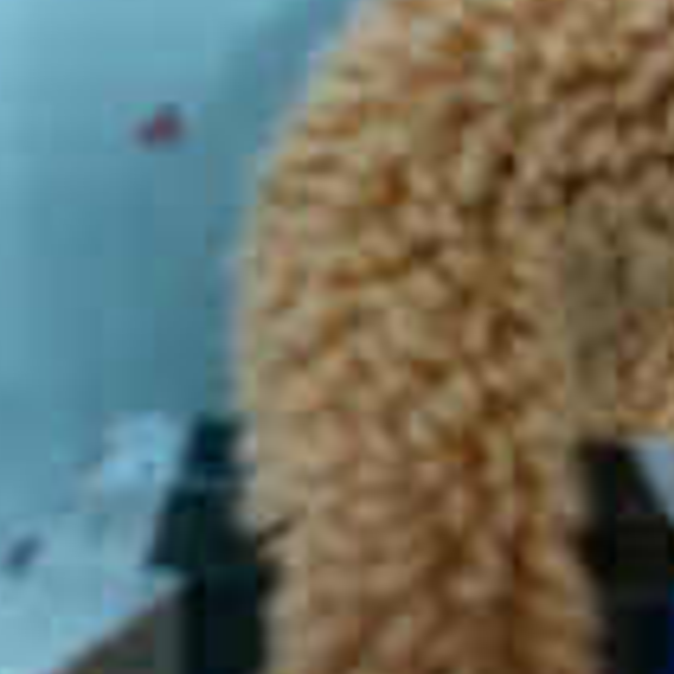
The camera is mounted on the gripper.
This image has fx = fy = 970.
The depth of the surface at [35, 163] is 6.2 centimetres.
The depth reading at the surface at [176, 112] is 6.3 centimetres.
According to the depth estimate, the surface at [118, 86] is 6.2 centimetres from the camera.
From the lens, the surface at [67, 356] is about 6.3 centimetres away.
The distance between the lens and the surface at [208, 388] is 6.4 centimetres.
